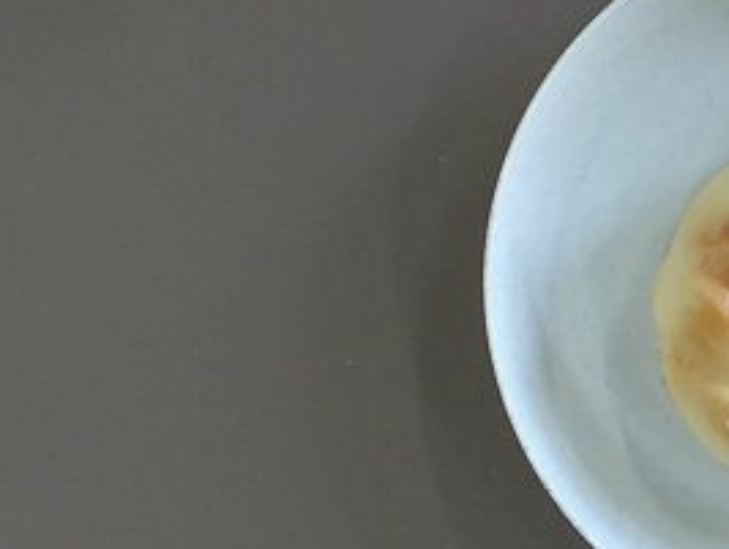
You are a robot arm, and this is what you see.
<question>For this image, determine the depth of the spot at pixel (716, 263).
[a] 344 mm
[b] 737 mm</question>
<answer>[a]</answer>
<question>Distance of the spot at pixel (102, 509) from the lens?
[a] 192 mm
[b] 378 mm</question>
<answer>[b]</answer>
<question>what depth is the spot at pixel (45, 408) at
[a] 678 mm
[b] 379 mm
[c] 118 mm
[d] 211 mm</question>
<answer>[b]</answer>
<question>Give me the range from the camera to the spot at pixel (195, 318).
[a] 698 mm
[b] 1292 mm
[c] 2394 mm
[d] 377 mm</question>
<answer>[d]</answer>
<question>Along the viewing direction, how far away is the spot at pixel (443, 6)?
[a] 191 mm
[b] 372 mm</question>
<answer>[b]</answer>
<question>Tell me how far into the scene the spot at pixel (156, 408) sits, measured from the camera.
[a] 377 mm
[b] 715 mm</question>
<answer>[a]</answer>
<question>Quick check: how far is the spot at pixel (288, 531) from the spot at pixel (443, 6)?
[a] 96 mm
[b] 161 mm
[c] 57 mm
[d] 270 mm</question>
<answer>[b]</answer>
